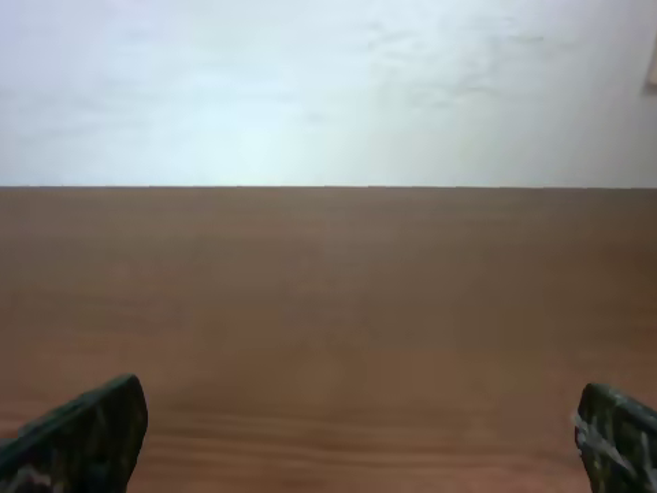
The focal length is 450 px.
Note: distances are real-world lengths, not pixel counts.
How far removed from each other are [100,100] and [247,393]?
47.6 centimetres

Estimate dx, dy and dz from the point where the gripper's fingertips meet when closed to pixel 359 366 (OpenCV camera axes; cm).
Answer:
(1.6, 5.6, 24.0)

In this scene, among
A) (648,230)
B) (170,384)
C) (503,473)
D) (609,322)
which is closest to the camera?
(503,473)

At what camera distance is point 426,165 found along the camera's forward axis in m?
0.60

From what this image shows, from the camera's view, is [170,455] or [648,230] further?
[648,230]

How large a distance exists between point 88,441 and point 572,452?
279 millimetres

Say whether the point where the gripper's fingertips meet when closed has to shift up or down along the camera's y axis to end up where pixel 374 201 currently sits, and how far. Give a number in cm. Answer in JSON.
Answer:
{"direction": "up", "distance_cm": 9.3}

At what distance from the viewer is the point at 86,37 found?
56.6 cm

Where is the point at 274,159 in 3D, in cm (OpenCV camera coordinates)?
(-7.3, -12.0, 62.0)

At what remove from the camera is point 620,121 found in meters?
0.54

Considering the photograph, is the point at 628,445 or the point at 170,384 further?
the point at 170,384

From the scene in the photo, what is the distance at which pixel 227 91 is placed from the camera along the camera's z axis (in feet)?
1.90

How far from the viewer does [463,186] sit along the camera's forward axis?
0.61 m

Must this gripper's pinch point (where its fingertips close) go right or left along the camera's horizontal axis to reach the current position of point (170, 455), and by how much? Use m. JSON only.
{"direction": "left", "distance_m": 0.105}

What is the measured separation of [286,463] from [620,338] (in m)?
0.28

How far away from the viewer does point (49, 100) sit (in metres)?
0.61

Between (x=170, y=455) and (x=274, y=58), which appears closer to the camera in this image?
(x=170, y=455)

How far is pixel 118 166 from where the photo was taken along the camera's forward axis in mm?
652

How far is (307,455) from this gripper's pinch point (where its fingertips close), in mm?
203

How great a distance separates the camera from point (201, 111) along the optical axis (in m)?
0.60

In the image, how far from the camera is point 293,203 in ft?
1.93

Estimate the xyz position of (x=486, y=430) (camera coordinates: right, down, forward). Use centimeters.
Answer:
(10.2, 11.9, 27.8)

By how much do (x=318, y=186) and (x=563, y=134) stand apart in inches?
13.18

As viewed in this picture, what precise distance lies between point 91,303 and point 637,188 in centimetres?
67.5

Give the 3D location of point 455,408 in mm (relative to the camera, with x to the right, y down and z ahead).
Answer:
(86, 110, 295)

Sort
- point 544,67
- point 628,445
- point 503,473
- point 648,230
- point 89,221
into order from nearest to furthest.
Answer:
point 628,445 → point 503,473 → point 648,230 → point 544,67 → point 89,221

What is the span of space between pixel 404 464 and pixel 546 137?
469 mm
